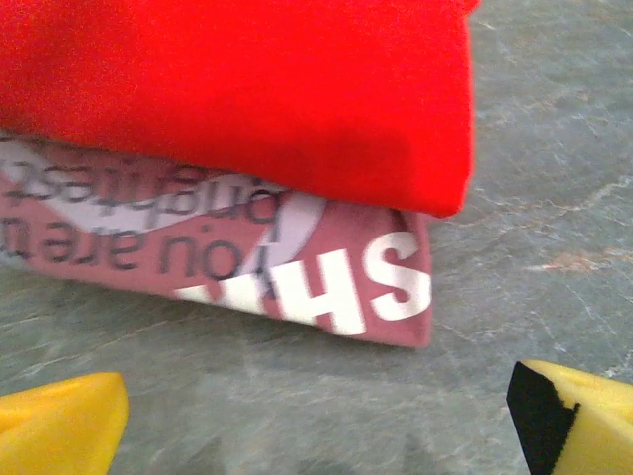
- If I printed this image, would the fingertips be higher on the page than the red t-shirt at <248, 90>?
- No.
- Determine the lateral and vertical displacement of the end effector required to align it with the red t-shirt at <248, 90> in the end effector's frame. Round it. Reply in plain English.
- Go 2 centimetres to the left and 6 centimetres up.
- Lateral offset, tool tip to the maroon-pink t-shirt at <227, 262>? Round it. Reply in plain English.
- From here, 3 centimetres to the left.
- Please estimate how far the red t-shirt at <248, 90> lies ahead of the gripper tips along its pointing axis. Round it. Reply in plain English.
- 5 centimetres from the fingertips.
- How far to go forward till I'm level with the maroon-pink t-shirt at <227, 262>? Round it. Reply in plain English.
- 5 centimetres more.
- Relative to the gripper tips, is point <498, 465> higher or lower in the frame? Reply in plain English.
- In the frame, point <498, 465> appears lower than the gripper tips.
